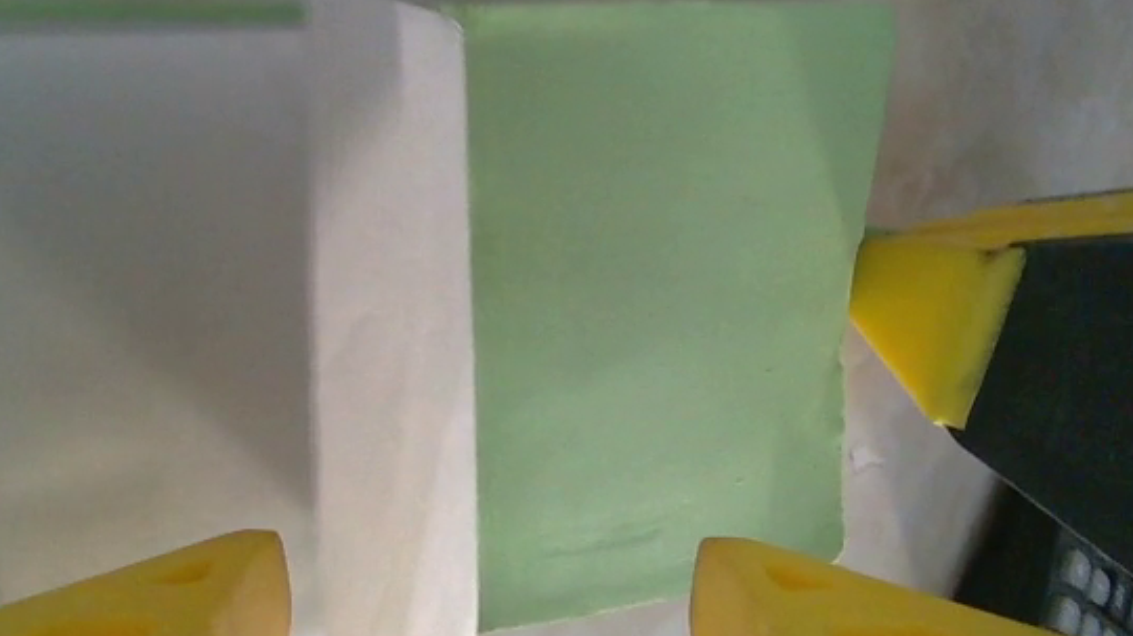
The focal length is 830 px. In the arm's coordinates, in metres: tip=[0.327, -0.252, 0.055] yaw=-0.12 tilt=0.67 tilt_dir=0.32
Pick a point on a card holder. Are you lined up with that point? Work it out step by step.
Card holder: at (668, 288)
Going straight down, the gripper lands at: (373, 486)
Gap right in the picture ~ 0.054 m
Gap up in the picture ~ 0.024 m
Picture right, in the arm's axes = (cos(yaw), sin(yaw)) = (cos(-0.12), sin(-0.12)) = (0.993, -0.120)
Picture up, in the arm's axes = (-sin(yaw), cos(yaw)) = (0.120, 0.993)
Move = gap right * picture right + gap up * picture up = 0.054 * (0.993, -0.120) + 0.024 * (0.120, 0.993) = (0.057, 0.017) m
Target = tip + move = (0.327, -0.252) + (0.057, 0.017) = (0.384, -0.235) m
Length of the move = sqrt(0.057**2 + 0.017**2) = 0.059 m
Lined up (within 0.02 m)? 0.059 >= 0.02, so no
